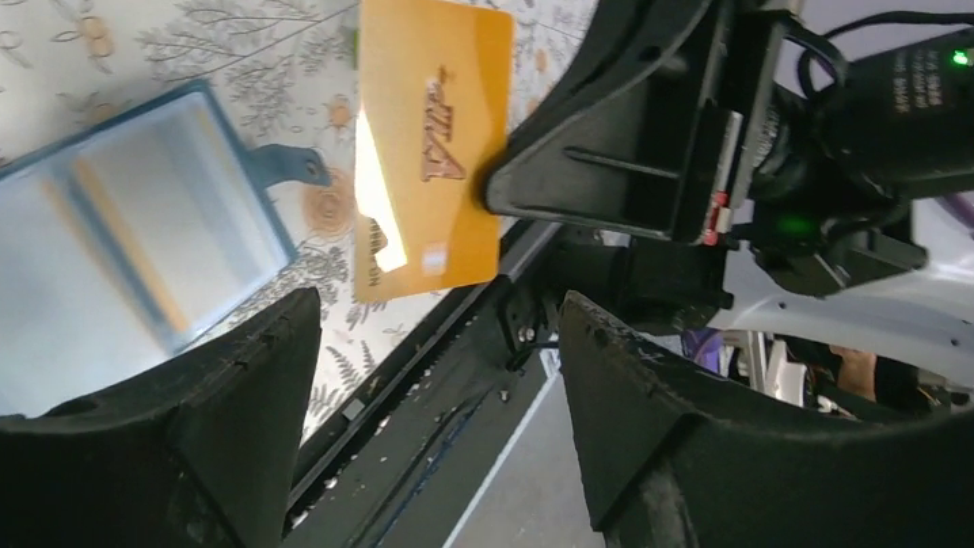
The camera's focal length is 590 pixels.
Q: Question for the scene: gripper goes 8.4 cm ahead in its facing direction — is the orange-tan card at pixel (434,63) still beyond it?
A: no
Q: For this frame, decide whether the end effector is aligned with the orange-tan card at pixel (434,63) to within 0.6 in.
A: no
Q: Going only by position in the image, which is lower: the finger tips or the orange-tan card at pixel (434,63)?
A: the finger tips
